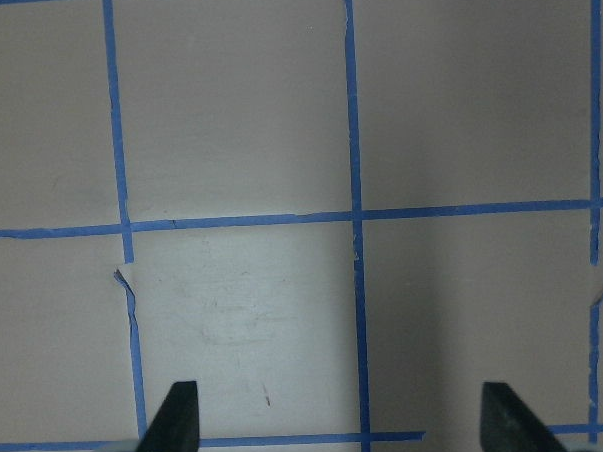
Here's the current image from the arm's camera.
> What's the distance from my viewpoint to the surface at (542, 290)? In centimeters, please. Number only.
47.9
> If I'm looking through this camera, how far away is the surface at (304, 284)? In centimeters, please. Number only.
48.7
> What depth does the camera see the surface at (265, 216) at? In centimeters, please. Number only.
48.0
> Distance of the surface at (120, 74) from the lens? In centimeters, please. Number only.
47.1
